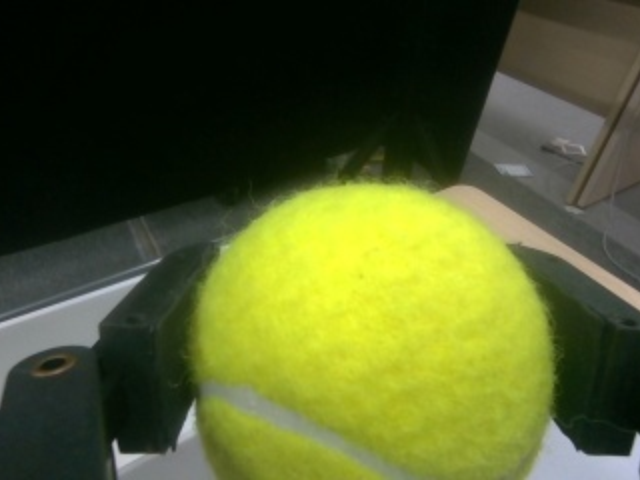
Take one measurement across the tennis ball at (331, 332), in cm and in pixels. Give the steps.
Actual span ~ 5.9 cm
Edges: (193, 332), (549, 332)
Span in the image = 549 - 193 = 356 px
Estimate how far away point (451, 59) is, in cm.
121.9
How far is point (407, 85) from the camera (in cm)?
135.4
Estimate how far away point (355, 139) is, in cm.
150.9
